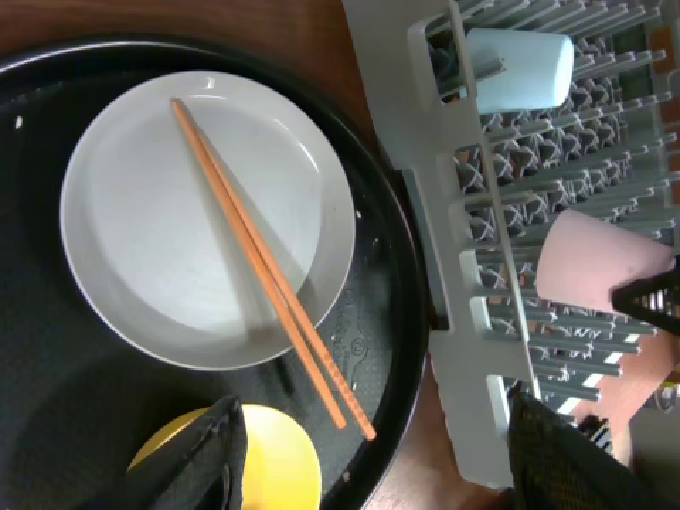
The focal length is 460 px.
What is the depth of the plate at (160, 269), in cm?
28.6
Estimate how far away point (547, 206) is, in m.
0.538
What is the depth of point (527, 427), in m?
0.084
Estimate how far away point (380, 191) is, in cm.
38.2
